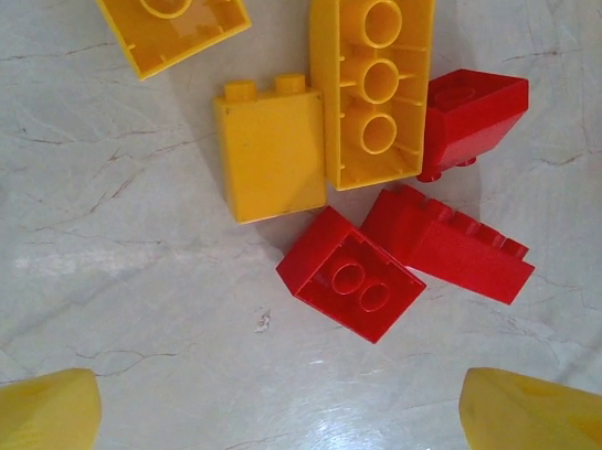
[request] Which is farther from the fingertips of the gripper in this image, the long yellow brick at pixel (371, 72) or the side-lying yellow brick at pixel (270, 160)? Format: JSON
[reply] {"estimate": "long yellow brick"}
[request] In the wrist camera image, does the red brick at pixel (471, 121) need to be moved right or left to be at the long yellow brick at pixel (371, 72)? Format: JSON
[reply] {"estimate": "left"}
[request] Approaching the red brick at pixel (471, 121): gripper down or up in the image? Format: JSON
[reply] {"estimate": "up"}
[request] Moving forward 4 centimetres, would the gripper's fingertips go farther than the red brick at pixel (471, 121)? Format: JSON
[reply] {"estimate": false}
